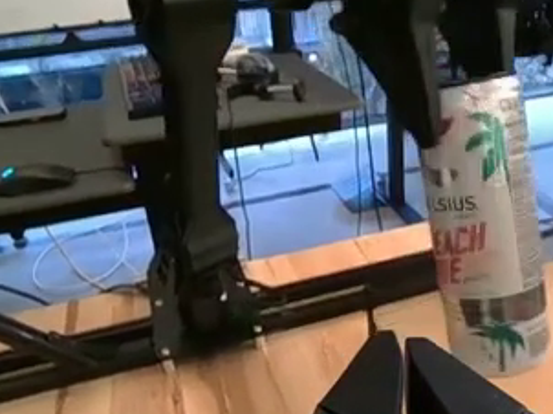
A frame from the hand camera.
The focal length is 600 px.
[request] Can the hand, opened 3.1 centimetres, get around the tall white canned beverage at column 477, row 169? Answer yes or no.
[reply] No
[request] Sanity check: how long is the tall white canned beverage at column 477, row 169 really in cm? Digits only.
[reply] 15.8
